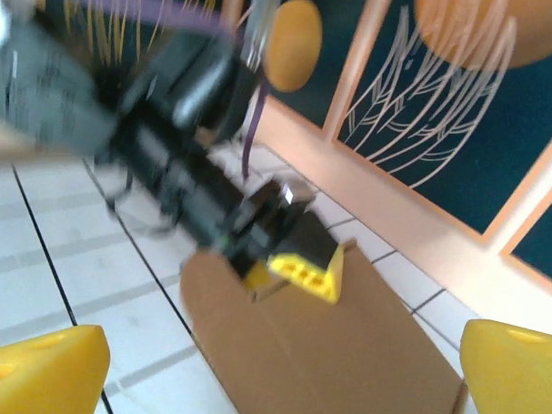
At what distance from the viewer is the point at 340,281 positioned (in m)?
0.261

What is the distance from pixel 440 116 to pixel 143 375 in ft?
1.718

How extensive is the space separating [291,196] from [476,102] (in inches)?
14.32

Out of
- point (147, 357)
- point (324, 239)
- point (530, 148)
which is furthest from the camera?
point (530, 148)

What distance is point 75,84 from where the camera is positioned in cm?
20.6

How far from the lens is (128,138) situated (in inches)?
9.69

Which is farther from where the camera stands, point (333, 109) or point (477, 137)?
point (333, 109)

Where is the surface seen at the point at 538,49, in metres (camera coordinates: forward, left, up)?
(0.442, -0.324, 0.194)

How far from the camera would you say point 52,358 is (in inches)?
2.86

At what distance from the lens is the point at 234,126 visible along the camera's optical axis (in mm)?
251

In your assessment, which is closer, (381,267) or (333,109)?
(381,267)

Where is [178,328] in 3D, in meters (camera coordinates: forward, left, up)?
(0.400, 0.109, -0.135)

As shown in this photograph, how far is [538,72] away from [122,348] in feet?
1.910

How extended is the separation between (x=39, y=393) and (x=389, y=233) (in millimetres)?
631

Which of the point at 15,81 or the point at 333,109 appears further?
the point at 333,109

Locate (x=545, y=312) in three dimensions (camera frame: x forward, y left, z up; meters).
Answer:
(0.484, -0.366, -0.143)

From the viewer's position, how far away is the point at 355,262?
11.90 inches

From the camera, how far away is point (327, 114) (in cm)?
70.7

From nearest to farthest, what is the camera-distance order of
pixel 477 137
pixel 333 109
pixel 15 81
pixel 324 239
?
pixel 15 81, pixel 324 239, pixel 477 137, pixel 333 109

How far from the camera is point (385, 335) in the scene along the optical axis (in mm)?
253

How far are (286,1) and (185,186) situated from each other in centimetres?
64.0

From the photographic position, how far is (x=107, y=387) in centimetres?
32.9

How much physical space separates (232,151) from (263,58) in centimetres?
22.2
